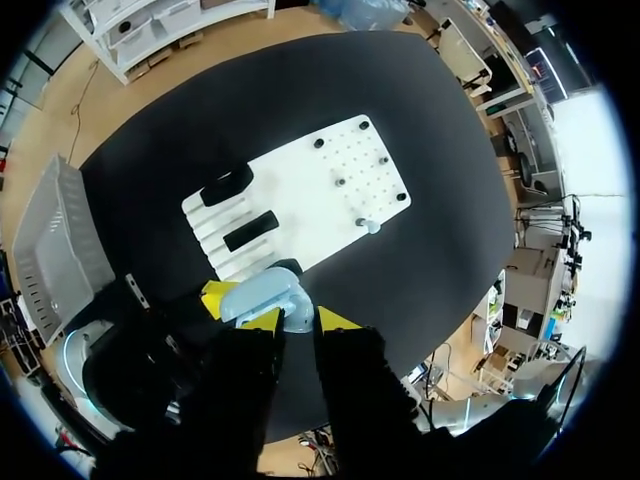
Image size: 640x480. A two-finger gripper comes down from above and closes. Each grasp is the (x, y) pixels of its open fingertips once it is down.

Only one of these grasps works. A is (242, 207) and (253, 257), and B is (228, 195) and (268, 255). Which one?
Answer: A

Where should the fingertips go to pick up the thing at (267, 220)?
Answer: [[242, 215], [259, 246]]

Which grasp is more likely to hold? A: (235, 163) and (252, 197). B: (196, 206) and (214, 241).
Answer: A

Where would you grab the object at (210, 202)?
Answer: [[220, 172], [238, 205]]

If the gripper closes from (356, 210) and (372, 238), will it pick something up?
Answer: Yes

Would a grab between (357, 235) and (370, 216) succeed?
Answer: Yes

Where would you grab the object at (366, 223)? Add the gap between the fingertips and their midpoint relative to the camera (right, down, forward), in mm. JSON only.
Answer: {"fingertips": [[357, 237], [369, 214]], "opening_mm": 36, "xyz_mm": [75, -10, 278]}

